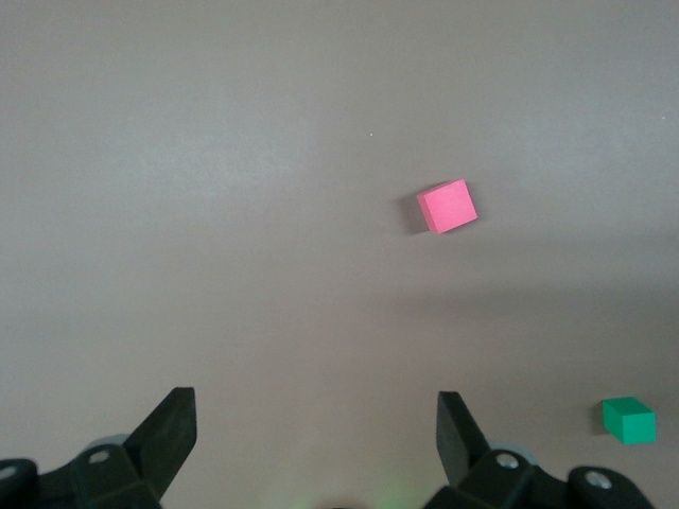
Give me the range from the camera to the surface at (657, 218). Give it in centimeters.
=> approximately 62.8cm
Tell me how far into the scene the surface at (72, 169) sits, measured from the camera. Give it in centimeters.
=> approximately 63.4cm
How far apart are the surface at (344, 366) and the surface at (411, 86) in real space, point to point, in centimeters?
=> approximately 44.8cm
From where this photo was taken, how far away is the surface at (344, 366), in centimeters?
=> approximately 67.6cm
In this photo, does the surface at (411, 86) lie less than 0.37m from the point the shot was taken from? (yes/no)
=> no
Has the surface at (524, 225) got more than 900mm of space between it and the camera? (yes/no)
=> no
